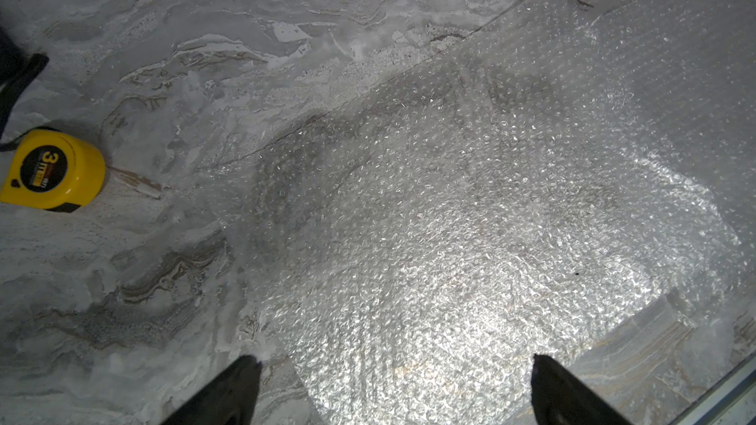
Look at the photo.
Figure out the distance from the fingertips to the bubble wrap near (484, 211).
Answer: 203 mm, roughly.
